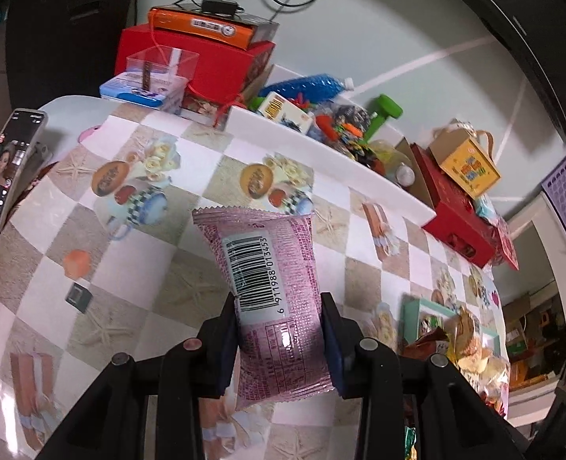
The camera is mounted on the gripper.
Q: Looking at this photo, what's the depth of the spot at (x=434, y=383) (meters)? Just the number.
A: 0.053
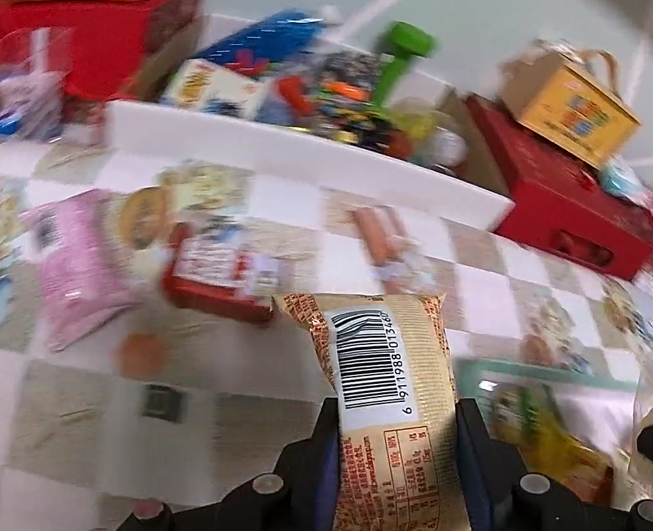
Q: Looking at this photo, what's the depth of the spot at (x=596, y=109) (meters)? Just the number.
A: 0.481
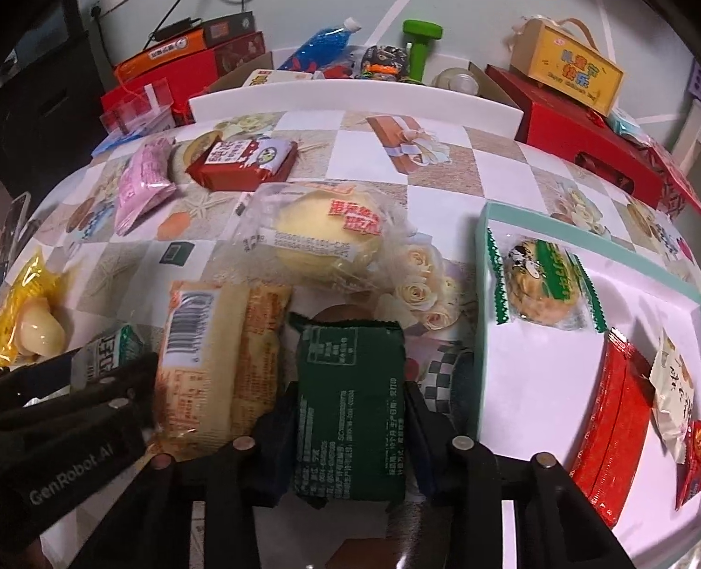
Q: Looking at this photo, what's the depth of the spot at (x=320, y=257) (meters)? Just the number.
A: 0.125
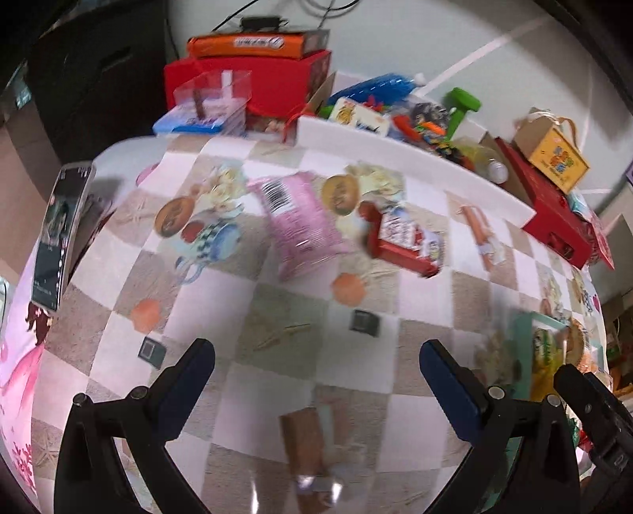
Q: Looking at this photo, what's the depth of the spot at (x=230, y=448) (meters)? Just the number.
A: 0.130
